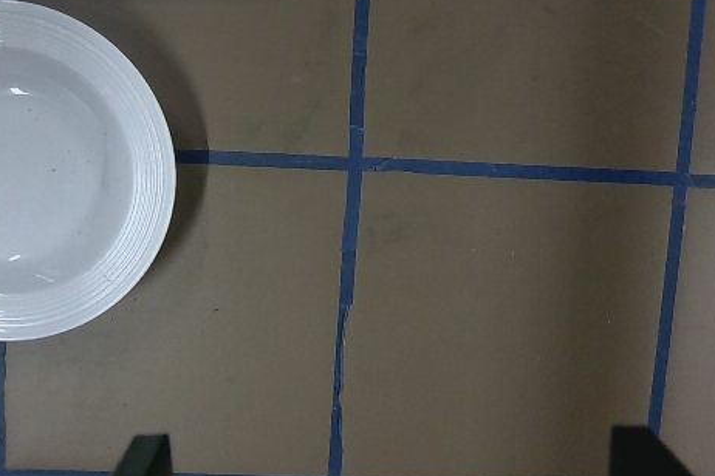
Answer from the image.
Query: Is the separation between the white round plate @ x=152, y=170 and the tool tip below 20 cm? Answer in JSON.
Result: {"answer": false}
